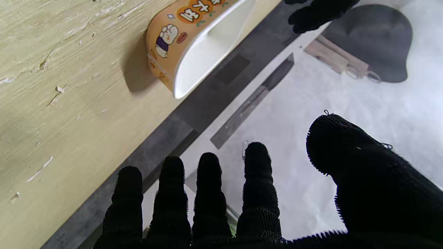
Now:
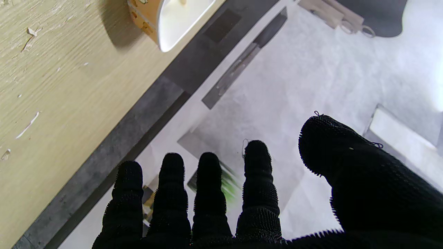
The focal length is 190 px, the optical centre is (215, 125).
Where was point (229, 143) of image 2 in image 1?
[237, 184]
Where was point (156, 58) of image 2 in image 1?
[168, 99]
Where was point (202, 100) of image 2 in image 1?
[210, 139]
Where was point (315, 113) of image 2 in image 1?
hidden
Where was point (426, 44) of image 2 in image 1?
[434, 90]
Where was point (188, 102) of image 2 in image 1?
[197, 140]
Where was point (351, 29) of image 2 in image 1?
[357, 75]
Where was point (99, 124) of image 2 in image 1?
[108, 162]
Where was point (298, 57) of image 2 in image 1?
[305, 99]
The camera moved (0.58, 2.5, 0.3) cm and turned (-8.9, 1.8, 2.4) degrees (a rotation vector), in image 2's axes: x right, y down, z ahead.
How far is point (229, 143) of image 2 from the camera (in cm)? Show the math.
Match in image 1: (237, 184)
Lens distortion: small
Without the rotation = (237, 184) rotated by (8.9, -1.8, -2.4) degrees = (232, 152)
Shift in y = 152 - 143 = 9 px, too small to triangulate
Depth ~ 48.8 cm
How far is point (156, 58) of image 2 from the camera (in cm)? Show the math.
Match in image 1: (168, 99)
Lens distortion: small
Without the rotation = (168, 99) rotated by (8.9, -1.8, -2.4) degrees = (158, 70)
Shift in y = 70 - 58 = 12 px
Pixels from centre = 70 - 125 = -55 px
Depth = (focal length * move down - pixels from centre * move ahead) / shift = (190 * 2.5 - (-55) * 0.3) / 12 = (475 - (-16.5)) / 12 = 491.5 / 12 = 41.0 cm
